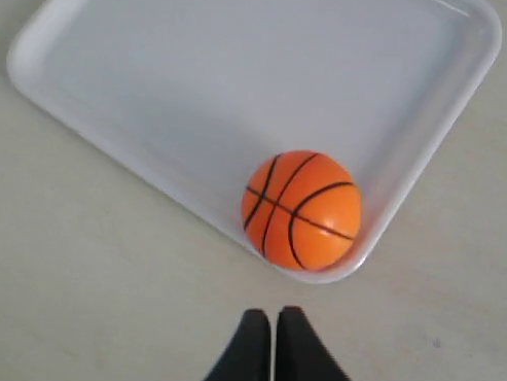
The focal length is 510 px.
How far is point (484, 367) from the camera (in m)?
0.252
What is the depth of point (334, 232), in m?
0.226
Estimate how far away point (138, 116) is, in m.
0.308
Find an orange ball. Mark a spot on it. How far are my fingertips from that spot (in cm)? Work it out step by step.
Where the fingertips would meet: at (272, 345), depth ≈ 12.0 cm
Orange ball: at (302, 210), depth ≈ 22.1 cm
Ahead = object depth - fingertip depth = 22.1 - 12.0 = 10.1 cm
Right of the fingertips ≈ 1.3 cm
Down from the fingertips ≈ -3.2 cm
Distance = √(ahead² + right² + down²) = √(10.1² + 1.3² + (-3.2)²) = 10.7 cm
